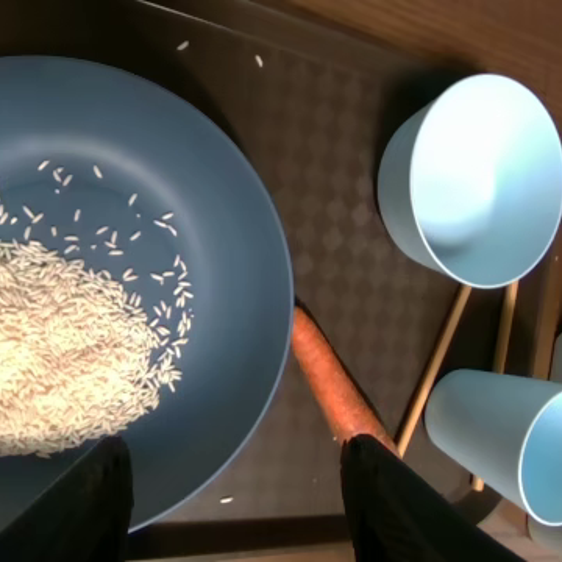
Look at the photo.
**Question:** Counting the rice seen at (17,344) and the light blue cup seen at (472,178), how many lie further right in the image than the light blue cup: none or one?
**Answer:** None

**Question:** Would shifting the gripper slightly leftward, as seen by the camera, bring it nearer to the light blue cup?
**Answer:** No

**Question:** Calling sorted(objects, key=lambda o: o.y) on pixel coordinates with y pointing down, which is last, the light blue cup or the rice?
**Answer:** The rice

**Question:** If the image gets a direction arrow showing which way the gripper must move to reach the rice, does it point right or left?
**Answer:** Left

